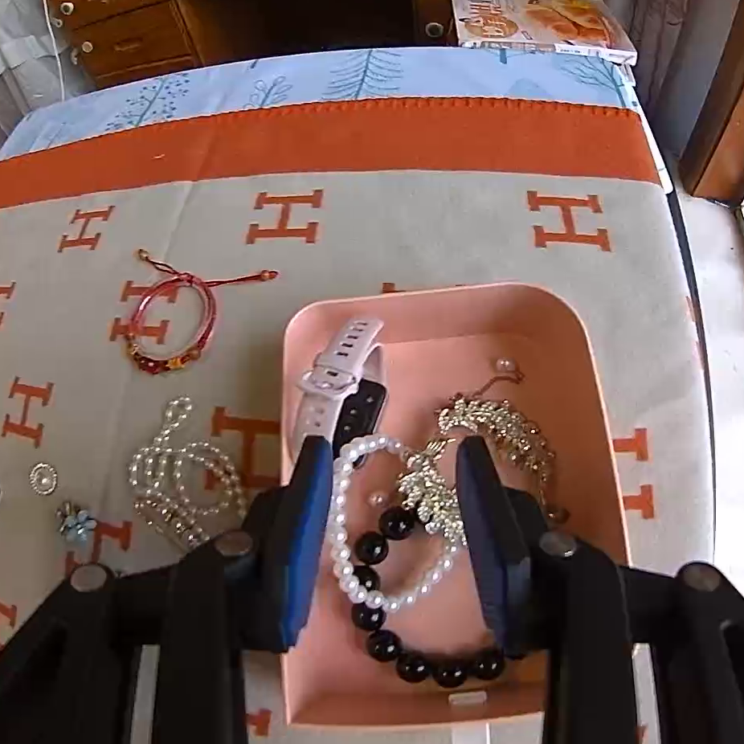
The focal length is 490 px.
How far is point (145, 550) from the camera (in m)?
0.21
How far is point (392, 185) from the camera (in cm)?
30.2
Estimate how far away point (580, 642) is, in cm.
5.2
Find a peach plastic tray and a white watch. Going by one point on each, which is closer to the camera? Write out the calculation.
Peach plastic tray: pixel (442, 339), depth ≈ 24.5 cm
White watch: pixel (353, 357), depth ≈ 19.1 cm
Depths: 19.1 < 24.5
Closer to the camera: white watch
